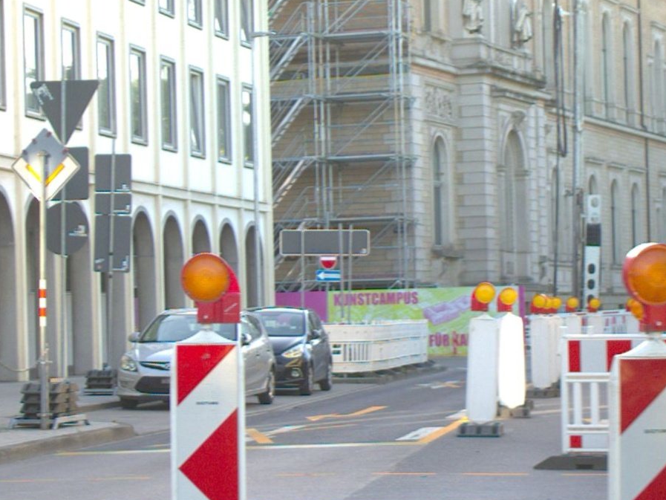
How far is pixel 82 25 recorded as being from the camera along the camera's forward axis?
52015 millimetres

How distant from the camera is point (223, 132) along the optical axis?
63.9 meters

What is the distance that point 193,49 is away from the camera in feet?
201

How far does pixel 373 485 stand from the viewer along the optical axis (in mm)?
18488

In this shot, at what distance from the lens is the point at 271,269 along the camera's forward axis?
228 ft

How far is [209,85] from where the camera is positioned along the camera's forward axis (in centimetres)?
6203

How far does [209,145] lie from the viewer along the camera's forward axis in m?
62.0

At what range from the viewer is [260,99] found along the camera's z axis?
67.0 meters

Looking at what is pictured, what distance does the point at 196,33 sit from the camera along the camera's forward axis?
201 feet

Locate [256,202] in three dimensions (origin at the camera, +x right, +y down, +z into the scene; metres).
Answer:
(-1.98, -1.23, 66.26)
